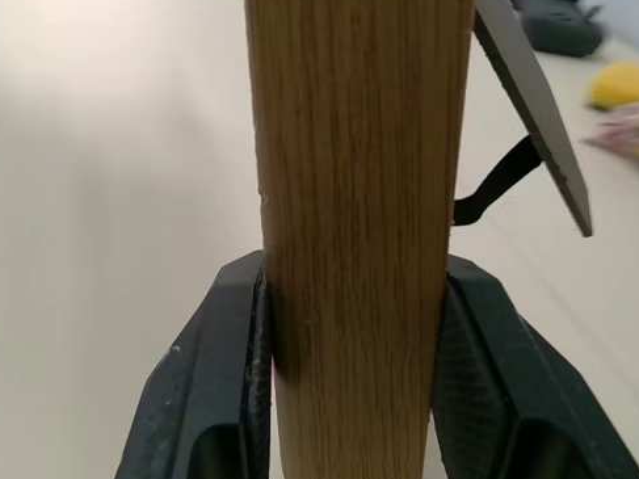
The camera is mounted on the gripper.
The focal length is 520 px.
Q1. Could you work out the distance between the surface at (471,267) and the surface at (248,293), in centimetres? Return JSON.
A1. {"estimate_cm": 3.6}

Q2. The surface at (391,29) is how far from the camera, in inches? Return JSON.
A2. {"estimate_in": 2.5}

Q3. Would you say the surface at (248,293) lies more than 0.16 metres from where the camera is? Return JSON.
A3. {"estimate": false}

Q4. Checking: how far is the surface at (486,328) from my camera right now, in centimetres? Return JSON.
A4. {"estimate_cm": 7.1}

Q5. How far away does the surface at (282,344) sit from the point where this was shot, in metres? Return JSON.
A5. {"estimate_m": 0.084}

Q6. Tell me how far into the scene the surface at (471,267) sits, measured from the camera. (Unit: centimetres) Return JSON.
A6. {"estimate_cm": 8.5}

